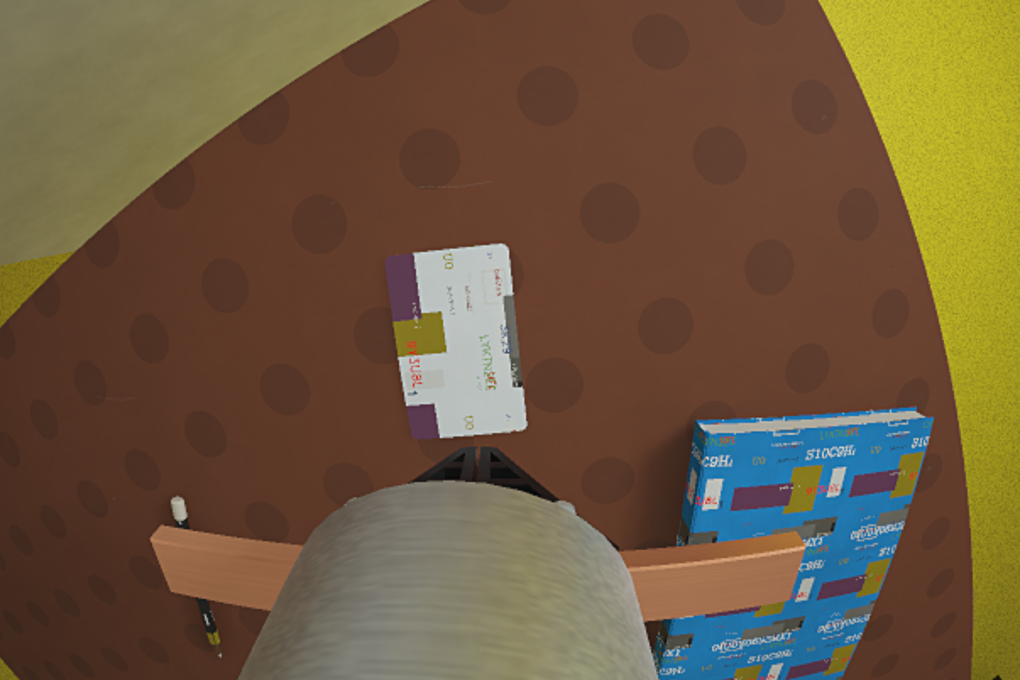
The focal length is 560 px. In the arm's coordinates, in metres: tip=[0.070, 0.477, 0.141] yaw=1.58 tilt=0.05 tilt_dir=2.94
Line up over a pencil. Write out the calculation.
Pencil: pixel (202, 604)
Spot straight below the gripper: (490, 352)
Gap right in the picture ≈ -0.179 m
Gap up in the picture ≈ -0.160 m
Picture right, in the arm's axes = (cos(yaw), sin(yaw)) = (cos(1.58), sin(1.58)) = (-0.009, 1.000)
Picture up, in the arm's axes = (-sin(yaw), cos(yaw)) = (-1.000, -0.009)
Move = gap right * picture right + gap up * picture up = -0.179 * (-0.009, 1.000) + (-0.160) * (-1.000, -0.009) = (0.162, -0.178) m
Goal = tip + move = (0.070, 0.477) + (0.162, -0.178) = (0.232, 0.299) m
Distance to move = sqrt(0.162^2 + (-0.178)^2) = 0.241 m
Already lined up (within 0.02 m)? 0.241 >= 0.02, so no
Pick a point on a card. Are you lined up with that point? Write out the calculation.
Card: pixel (457, 340)
Spot straight below the gripper: (490, 352)
Gap right in the picture ≈ -0.015 m
Gap up in the picture ≈ 0.005 m
Picture right, in the arm's axes = (cos(yaw), sin(yaw)) = (cos(1.58), sin(1.58)) = (-0.009, 1.000)
Picture up, in the arm's axes = (-sin(yaw), cos(yaw)) = (-1.000, -0.009)
Move = gap right * picture right + gap up * picture up = -0.015 * (-0.009, 1.000) + 0.005 * (-1.000, -0.009) = (-0.005, -0.015) m
Goal = tip + move = (0.070, 0.477) + (-0.005, -0.015) = (0.065, 0.462) m
Distance to move = sqrt((-0.005)^2 + (-0.015)^2) = 0.016 m
Lined up (within 0.02 m)? 0.016 < 0.02, so yes
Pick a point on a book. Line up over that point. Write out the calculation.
Book: pixel (839, 521)
Spot straight below the gripper: (490, 352)
Gap right in the picture ≈ 0.183 m
Gap up in the picture ≈ -0.097 m
Picture right, in the arm's axes = (cos(yaw), sin(yaw)) = (cos(1.58), sin(1.58)) = (-0.009, 1.000)
Picture up, in the arm's axes = (-sin(yaw), cos(yaw)) = (-1.000, -0.009)
Move = gap right * picture right + gap up * picture up = 0.183 * (-0.009, 1.000) + (-0.097) * (-1.000, -0.009) = (0.095, 0.184) m
Goal = tip + move = (0.070, 0.477) + (0.095, 0.184) = (0.165, 0.661) m
Distance to move = sqrt(0.095^2 + 0.184^2) = 0.207 m
Already lined up (within 0.02 m)? 0.207 >= 0.02, so no
